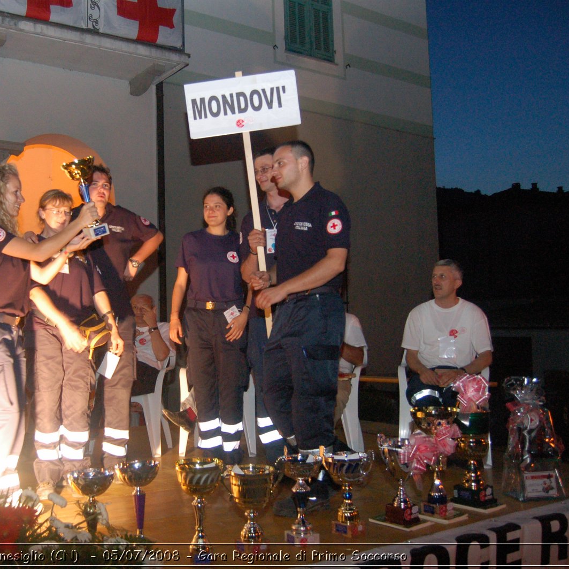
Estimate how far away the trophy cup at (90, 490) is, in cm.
253.5
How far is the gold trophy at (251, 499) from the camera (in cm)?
244.1
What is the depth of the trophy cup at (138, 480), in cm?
258.0
